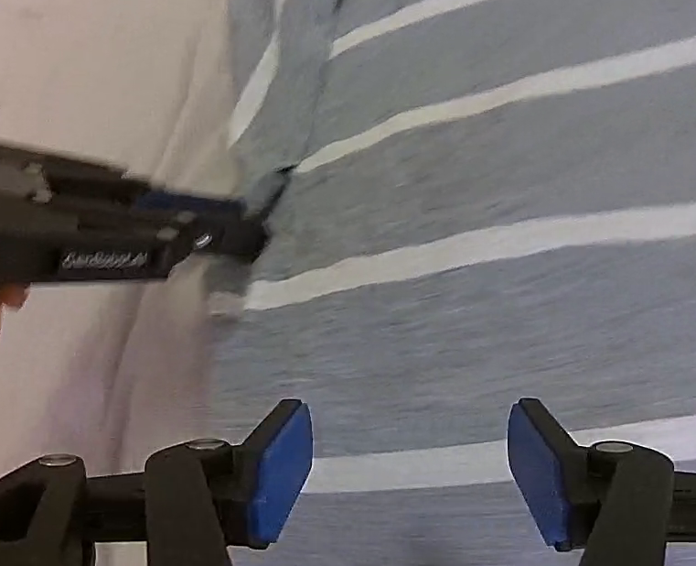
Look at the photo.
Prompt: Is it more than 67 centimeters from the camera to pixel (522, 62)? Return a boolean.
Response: False

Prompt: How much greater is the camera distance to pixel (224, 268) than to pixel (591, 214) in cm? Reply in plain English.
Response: 8.7 centimeters, approximately.

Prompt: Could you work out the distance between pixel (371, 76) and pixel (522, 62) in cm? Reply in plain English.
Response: Roughly 8.2 centimeters.

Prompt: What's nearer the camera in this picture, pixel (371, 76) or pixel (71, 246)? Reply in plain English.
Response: Going with pixel (71, 246).

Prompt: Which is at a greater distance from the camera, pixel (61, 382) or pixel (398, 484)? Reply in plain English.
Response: Pixel (61, 382) is more distant.

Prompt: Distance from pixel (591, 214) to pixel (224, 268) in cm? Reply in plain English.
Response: Around 16.8 centimeters.

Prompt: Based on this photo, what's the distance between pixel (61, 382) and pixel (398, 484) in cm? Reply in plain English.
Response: Somewhere around 25.5 centimeters.

